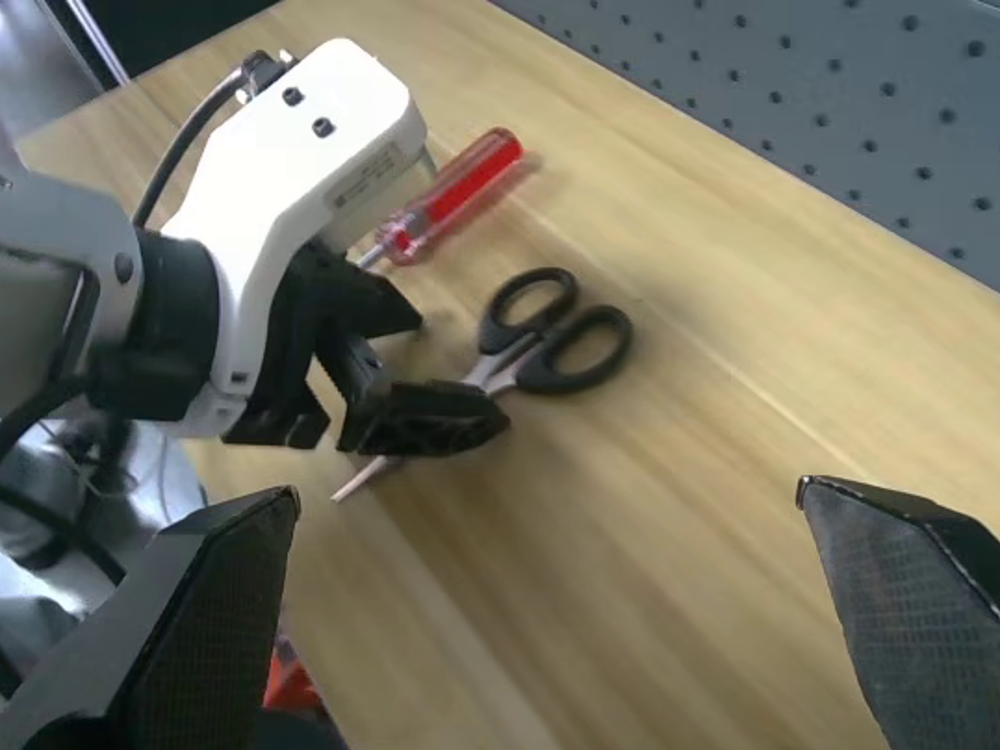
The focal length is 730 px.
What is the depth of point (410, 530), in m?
0.284
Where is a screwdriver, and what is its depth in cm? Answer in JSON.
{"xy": [496, 153], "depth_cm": 35.3}
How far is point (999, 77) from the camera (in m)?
0.251
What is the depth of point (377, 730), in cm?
24.7
